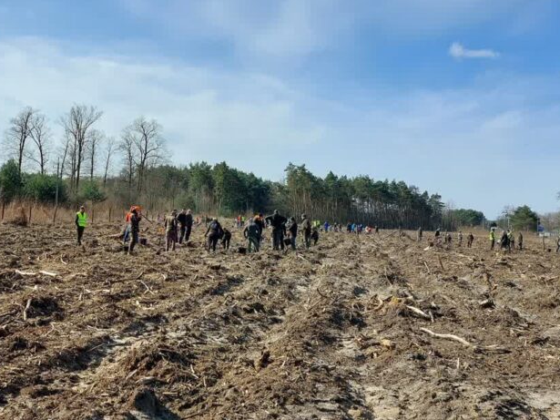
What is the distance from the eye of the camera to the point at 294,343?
9353 mm

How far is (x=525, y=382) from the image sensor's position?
8505mm

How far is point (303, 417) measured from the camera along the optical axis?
6352 mm

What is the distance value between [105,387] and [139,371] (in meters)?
0.60

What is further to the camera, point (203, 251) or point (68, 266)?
point (203, 251)

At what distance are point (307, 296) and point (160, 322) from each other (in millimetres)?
5442

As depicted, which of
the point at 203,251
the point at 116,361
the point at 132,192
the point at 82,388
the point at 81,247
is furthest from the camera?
the point at 132,192

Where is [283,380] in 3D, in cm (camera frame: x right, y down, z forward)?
(2, 221, 735)

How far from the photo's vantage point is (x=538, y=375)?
884 centimetres

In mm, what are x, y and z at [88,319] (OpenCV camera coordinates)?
(-3453, 1977, 9680)

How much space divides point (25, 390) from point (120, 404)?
130 centimetres

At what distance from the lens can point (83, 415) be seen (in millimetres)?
5643

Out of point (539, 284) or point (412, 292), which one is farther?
point (539, 284)

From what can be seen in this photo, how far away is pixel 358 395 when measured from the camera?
7569mm

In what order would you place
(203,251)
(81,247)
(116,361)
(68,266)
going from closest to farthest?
(116,361) < (68,266) < (81,247) < (203,251)

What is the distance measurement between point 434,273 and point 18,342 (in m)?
17.7

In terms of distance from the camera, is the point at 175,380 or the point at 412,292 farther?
the point at 412,292

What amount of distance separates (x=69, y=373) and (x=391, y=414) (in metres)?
4.14

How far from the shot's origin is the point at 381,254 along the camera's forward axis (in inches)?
1274

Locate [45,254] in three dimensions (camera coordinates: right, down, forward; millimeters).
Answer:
(-7683, 1483, 17373)

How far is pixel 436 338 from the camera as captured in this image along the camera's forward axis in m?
10.9

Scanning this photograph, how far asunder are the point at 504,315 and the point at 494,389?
5892 millimetres

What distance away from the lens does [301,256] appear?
2484 cm
